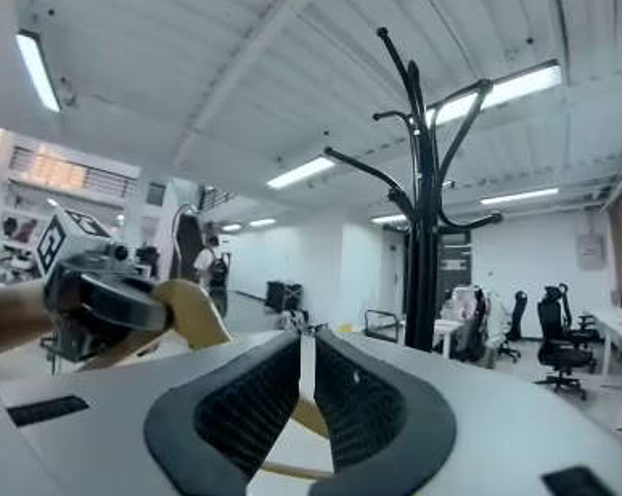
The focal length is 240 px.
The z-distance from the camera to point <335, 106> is 222.8cm.
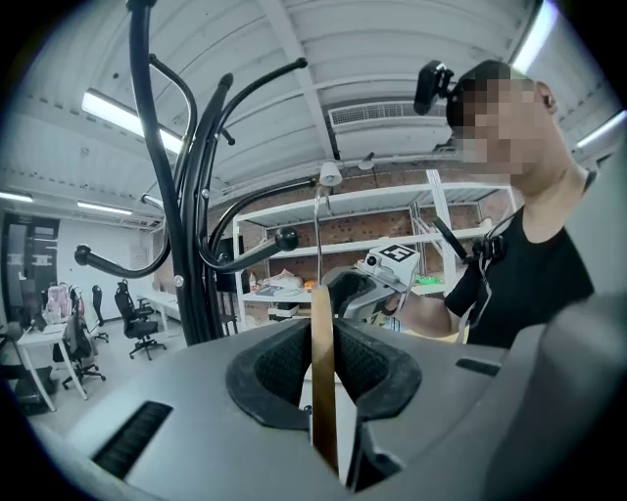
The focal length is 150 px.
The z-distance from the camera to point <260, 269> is 211.5cm.
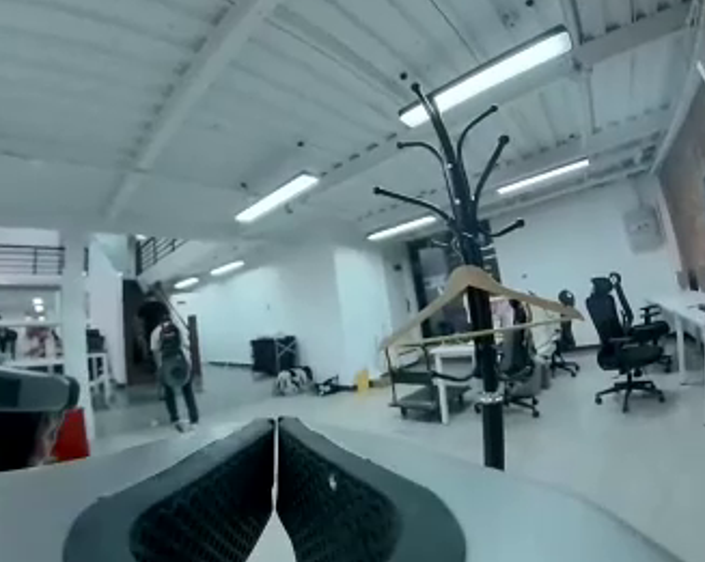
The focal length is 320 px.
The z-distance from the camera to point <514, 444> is 253.0cm.
